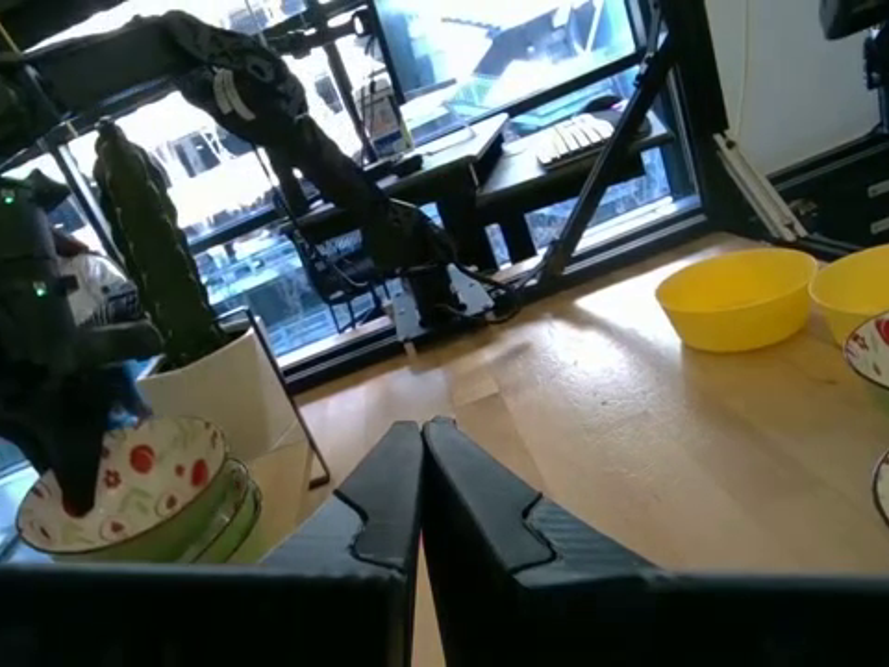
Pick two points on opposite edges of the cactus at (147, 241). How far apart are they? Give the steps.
Real size ≈ 5.8 cm
Opposite edges: (121, 252), (180, 229)
Size in the image = √((180 − 121)² + (252 − 229)²) = 63 px
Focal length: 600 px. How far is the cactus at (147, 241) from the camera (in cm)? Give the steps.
Depth = focal length × real size ÷ size in the image = 600 × 5.8 ÷ 63 = 55.2 cm
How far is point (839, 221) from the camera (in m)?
0.72
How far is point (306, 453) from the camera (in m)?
0.53
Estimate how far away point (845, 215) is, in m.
0.71
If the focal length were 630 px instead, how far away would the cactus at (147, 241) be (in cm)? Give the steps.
Depth = focal length × real size ÷ size in the image = 630 × 5.8 ÷ 63 = 58.0 cm
